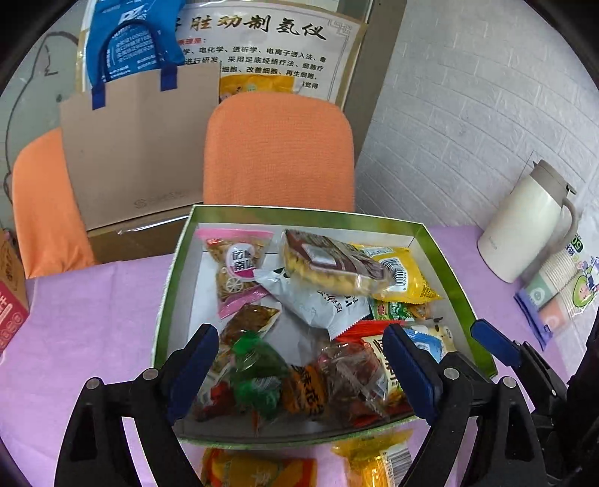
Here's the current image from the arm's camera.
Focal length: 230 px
[INFO] measured depth of the point at [388, 148]: 73.6 centimeters
[INFO] Euclidean distance the point at [444, 352] to the point at [388, 148]: 77.4 centimeters
[INFO] closest to lens, the point at [440, 259] or the point at [350, 318]: the point at [350, 318]
[INFO] more distant: the point at [124, 230] or the point at [376, 297]: the point at [124, 230]
